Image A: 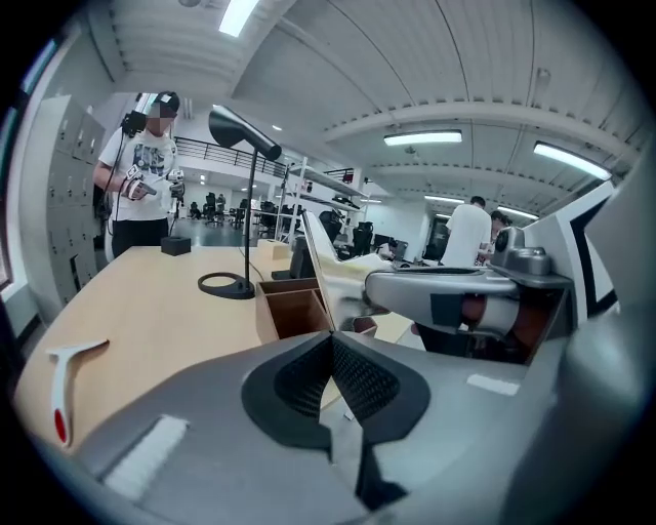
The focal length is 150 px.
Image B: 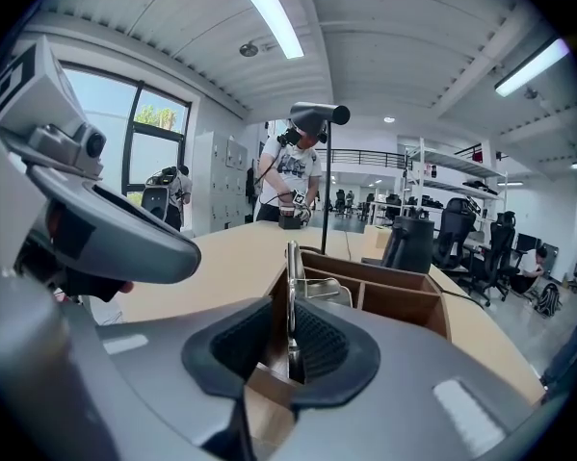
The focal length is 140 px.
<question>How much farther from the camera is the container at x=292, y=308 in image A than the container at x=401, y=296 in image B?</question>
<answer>28 cm</answer>
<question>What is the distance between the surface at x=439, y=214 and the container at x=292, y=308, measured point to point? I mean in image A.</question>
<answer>1128 cm</answer>
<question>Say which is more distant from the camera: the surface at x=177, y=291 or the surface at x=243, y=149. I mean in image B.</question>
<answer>The surface at x=243, y=149</answer>
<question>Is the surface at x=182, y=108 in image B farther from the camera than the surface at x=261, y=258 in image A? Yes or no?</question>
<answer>Yes</answer>
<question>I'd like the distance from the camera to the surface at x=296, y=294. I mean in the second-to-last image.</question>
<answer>51 cm</answer>
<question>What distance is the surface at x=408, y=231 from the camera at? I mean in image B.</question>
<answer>49 cm</answer>
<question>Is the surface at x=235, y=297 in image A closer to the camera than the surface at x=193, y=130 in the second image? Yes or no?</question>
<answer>Yes</answer>
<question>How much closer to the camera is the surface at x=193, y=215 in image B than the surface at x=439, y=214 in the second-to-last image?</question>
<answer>493 cm</answer>
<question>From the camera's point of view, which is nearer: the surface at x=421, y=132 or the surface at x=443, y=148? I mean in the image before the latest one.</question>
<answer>The surface at x=421, y=132</answer>
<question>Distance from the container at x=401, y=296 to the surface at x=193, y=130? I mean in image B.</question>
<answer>517 cm</answer>
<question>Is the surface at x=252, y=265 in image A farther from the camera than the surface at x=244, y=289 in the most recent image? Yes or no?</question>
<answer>Yes</answer>
